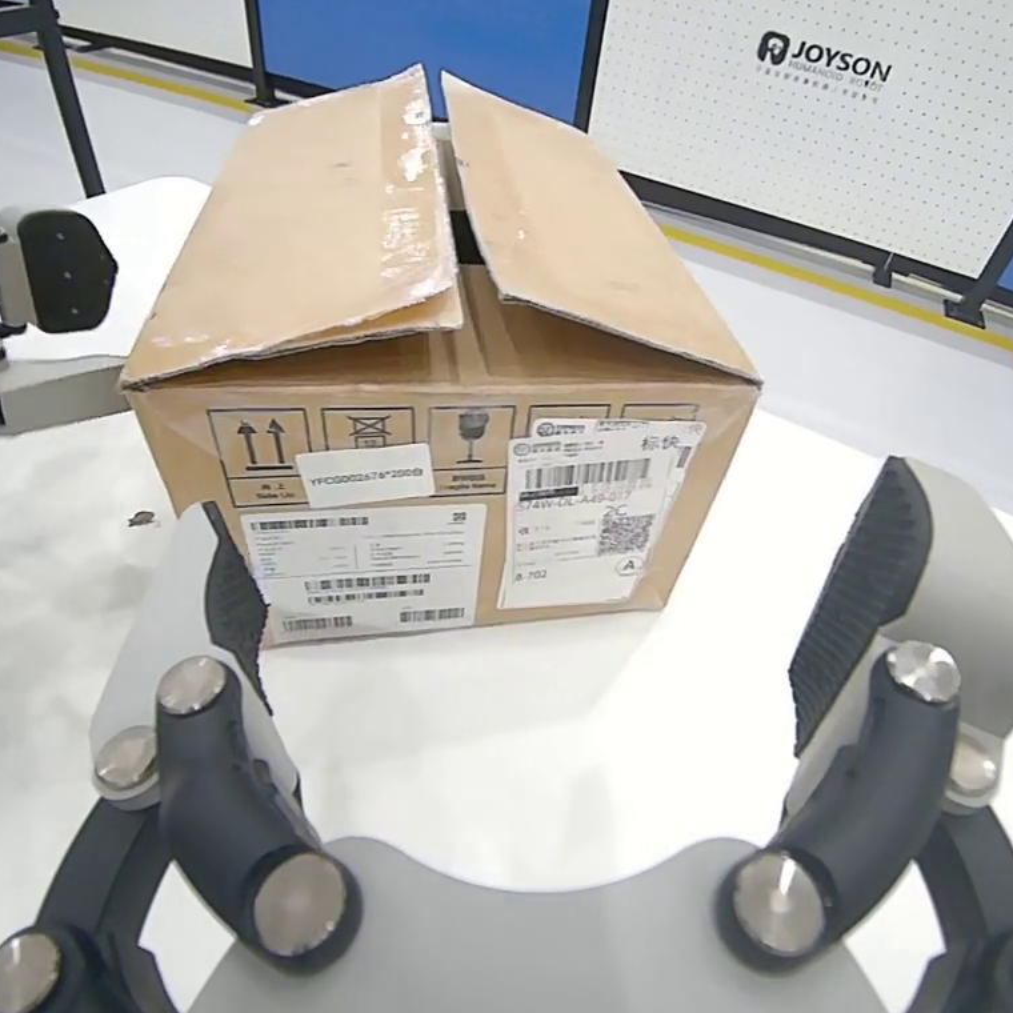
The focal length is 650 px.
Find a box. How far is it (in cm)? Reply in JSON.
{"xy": [449, 391], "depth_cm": 24.0}
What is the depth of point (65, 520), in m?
0.363
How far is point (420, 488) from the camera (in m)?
0.270
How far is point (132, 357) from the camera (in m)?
0.223
